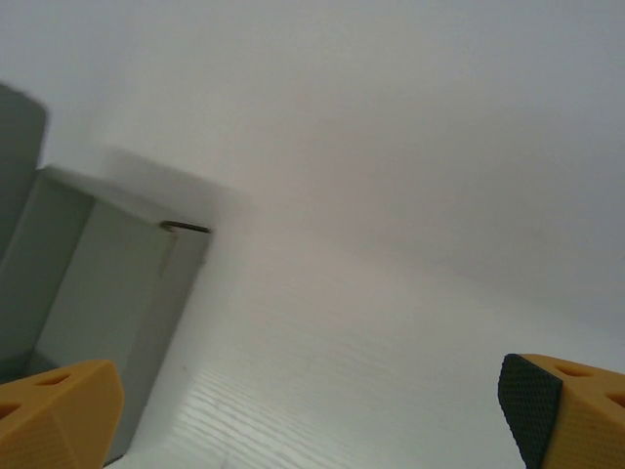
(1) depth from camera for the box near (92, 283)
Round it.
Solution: Approximately 25 cm.
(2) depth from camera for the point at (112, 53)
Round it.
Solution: Approximately 28 cm.
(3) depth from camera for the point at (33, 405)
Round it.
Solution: Approximately 7 cm.
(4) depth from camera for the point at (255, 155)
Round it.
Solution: Approximately 23 cm.
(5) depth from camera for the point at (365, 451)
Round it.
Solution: Approximately 19 cm.
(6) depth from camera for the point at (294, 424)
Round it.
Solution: Approximately 20 cm.
